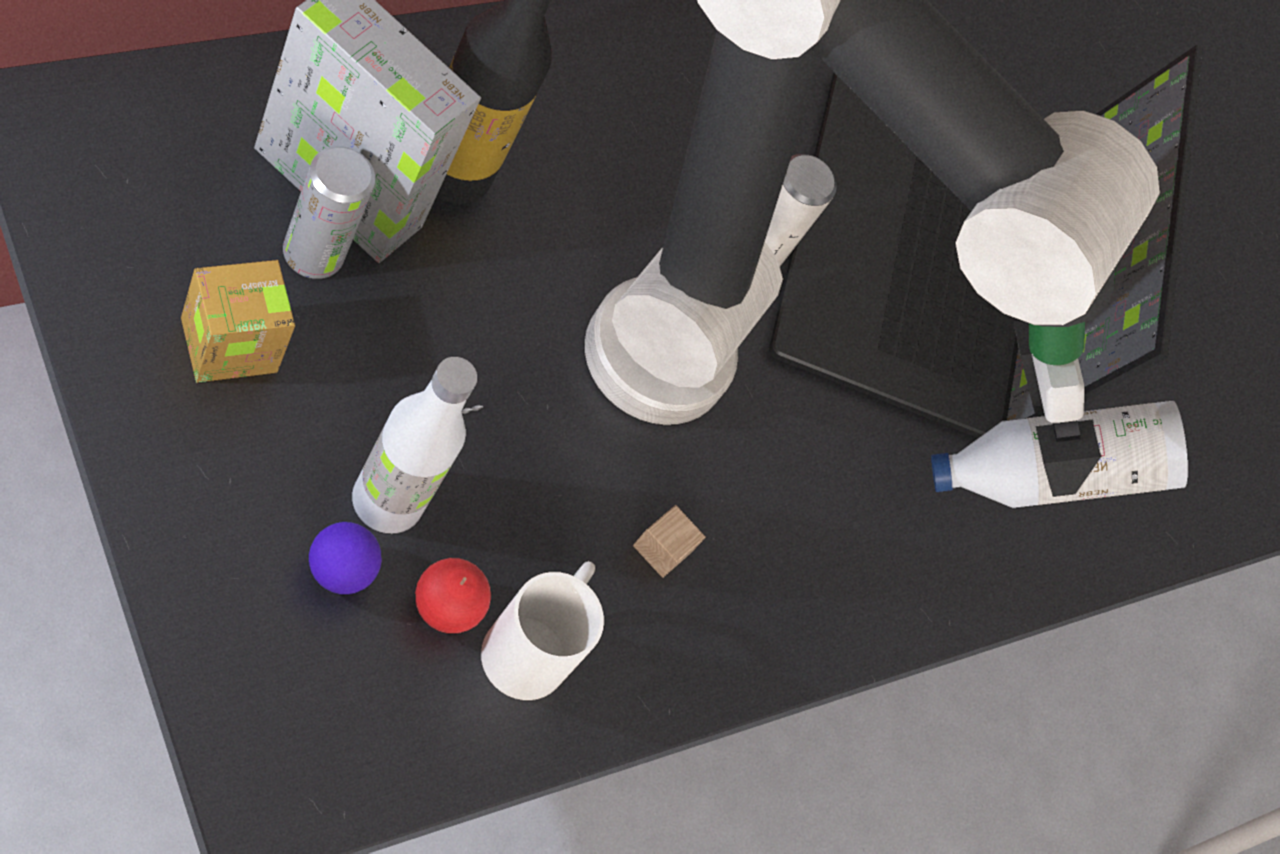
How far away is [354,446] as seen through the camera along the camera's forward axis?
1.683m

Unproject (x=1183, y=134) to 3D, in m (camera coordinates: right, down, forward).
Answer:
(0.492, -0.265, 1.841)

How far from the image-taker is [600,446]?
1.759m

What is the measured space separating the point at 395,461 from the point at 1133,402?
2.588 ft

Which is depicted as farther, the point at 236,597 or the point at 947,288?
the point at 947,288

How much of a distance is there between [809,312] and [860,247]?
98 millimetres

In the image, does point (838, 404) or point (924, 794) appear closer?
point (838, 404)

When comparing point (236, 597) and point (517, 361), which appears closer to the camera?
point (236, 597)

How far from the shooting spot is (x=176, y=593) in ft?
5.183

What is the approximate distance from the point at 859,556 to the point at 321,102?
608mm

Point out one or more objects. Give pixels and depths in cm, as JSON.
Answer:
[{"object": "mug", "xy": [550, 627], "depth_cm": 166.4}, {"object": "bottle", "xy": [1122, 468], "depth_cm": 157.7}]

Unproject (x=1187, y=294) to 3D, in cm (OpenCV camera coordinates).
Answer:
(55.4, -13.4, 205.7)

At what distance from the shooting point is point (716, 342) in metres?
1.666

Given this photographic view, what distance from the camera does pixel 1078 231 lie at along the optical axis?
1.341 metres

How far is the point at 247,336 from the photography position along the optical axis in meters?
1.610

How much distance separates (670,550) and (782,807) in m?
0.810

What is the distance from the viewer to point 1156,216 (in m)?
1.818

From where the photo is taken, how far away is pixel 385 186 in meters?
1.681
